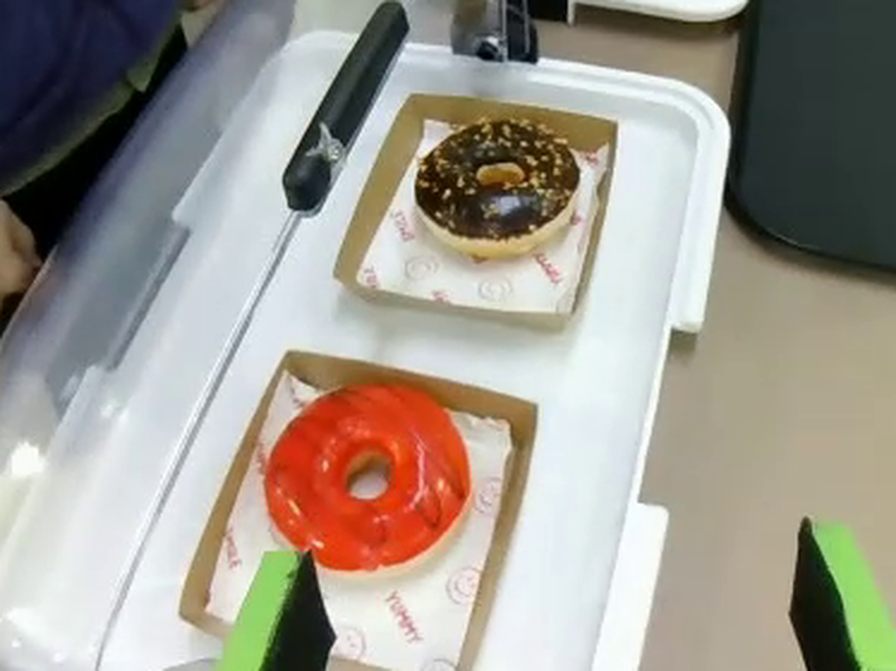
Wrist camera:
To put the red-glazed donut where the cardboard holder located at (590, 133) is, should it go right or left in the photo? right
Is the red-glazed donut narrow enough to fit in the gripper, which opens to 0.06 m? no
Starting at the cardboard holder located at (590, 133) in the picture, would you move down or up to reach the red-glazed donut? down
